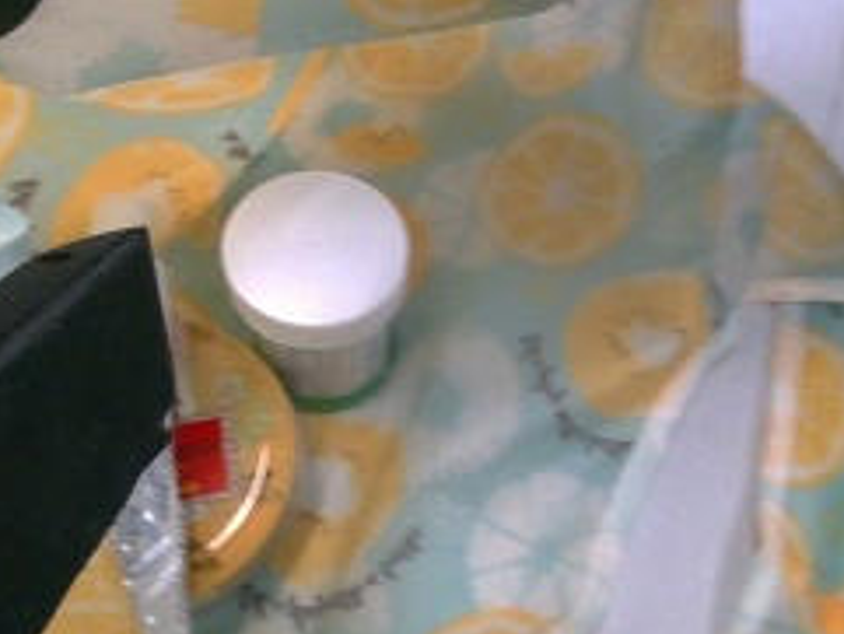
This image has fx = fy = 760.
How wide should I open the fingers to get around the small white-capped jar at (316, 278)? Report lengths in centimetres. Around 3.9 cm, I'd say.
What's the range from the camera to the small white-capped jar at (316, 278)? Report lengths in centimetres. That's 17.4 cm.
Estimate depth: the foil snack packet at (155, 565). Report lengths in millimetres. 150 mm or so.
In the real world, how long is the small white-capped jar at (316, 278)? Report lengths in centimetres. 6.0 cm.
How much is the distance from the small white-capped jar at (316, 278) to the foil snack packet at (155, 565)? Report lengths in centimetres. Somewhere around 6.9 cm.
